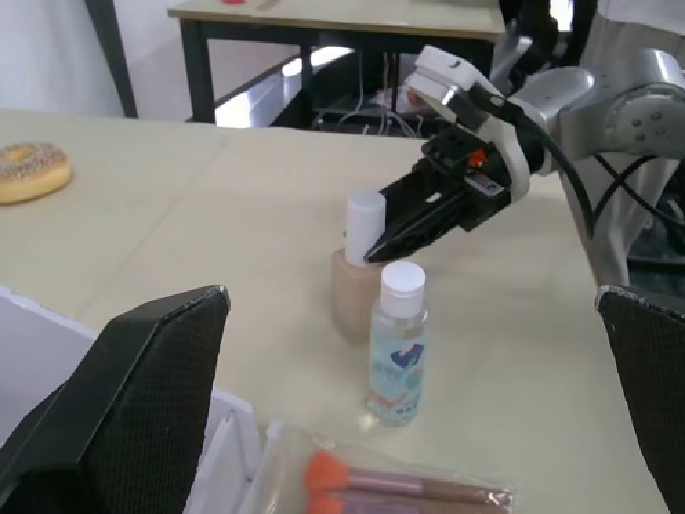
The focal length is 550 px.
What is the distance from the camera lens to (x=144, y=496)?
0.220 feet

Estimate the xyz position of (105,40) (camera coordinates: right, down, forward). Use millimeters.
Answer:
(-520, -475, 1209)

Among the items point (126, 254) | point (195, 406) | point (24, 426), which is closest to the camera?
point (24, 426)

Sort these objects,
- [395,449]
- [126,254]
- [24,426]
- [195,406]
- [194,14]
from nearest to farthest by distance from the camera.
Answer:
[24,426] → [195,406] → [395,449] → [126,254] → [194,14]

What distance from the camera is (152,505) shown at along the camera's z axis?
0.069 meters

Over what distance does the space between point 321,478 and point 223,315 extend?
0.218 meters

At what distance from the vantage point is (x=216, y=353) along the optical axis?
95mm

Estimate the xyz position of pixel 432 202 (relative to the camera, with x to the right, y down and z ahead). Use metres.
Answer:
(0.057, -0.035, 0.343)

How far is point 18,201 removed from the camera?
54.1cm

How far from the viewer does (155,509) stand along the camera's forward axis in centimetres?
7.0

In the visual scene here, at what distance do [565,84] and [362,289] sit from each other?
7.73 inches

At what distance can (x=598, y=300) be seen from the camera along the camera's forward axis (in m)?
0.097

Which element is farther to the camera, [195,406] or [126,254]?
[126,254]

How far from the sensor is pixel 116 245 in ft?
1.598

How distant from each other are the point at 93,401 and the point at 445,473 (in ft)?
0.884

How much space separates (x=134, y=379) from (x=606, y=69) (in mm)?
388

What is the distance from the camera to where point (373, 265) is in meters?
0.347

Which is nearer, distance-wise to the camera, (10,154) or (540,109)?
(540,109)

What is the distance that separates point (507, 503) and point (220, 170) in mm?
454

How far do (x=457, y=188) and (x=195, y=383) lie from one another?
28.1 centimetres

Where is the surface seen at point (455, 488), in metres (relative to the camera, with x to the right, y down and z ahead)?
(0.060, 0.123, 0.285)

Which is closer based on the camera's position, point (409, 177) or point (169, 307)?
point (169, 307)

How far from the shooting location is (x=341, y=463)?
0.295 metres
